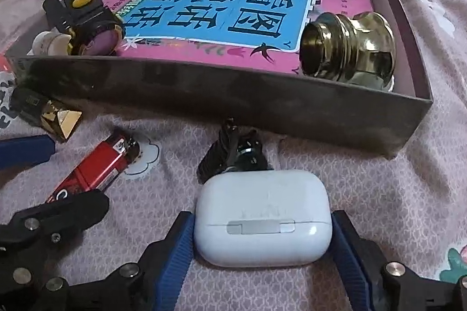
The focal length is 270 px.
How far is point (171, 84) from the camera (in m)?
0.127
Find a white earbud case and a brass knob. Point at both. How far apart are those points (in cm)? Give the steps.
White earbud case: at (263, 217), depth ≈ 10.5 cm
Brass knob: at (349, 50), depth ≈ 10.6 cm
Difference in the image plane ≈ 7.8 cm
Depth difference = 10.6 - 10.5 = 0.1 cm
Straight-line distance = √(difference in the image plane² + depth difference²) = √(7.8² + 0.1²) = 7.8 cm
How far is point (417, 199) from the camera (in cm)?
11.1
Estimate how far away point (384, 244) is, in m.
0.106
